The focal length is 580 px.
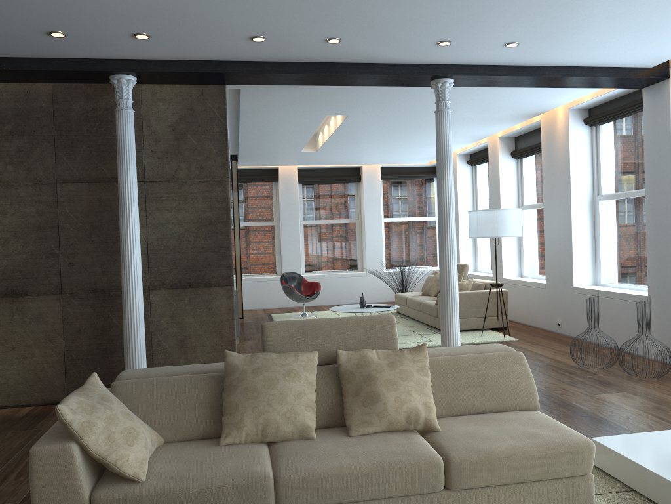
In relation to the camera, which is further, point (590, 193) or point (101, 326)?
point (590, 193)

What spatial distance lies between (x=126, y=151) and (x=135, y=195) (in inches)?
15.0

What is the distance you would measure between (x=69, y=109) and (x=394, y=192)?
28.7 ft

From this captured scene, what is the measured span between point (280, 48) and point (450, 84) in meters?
1.73

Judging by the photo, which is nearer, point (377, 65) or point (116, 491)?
point (116, 491)

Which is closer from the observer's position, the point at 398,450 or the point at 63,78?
the point at 398,450

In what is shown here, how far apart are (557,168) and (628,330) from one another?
2.42 meters

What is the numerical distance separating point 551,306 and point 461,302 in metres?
1.24

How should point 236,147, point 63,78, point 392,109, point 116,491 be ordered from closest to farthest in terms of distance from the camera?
point 116,491 < point 63,78 < point 392,109 < point 236,147

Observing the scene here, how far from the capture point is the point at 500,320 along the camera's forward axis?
8.42 m

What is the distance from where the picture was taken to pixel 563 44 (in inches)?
196

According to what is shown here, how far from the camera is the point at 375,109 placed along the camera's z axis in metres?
7.22

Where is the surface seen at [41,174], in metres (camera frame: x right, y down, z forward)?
(-2.65, -0.70, 5.23)

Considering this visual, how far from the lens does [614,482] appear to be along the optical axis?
10.4ft

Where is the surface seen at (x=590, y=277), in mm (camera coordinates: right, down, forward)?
(3368, 342, 7669)

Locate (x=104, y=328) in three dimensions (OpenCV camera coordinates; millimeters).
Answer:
(-2123, 702, 5340)

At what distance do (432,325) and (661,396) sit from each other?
410 cm

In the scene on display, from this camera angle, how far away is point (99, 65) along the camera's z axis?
4.90 meters

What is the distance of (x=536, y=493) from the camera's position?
2770 millimetres

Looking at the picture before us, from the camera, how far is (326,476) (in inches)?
102

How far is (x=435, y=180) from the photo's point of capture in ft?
43.7

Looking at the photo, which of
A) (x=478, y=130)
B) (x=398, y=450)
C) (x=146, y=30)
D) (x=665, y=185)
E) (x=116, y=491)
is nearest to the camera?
(x=116, y=491)

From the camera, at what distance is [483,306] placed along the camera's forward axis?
838 centimetres
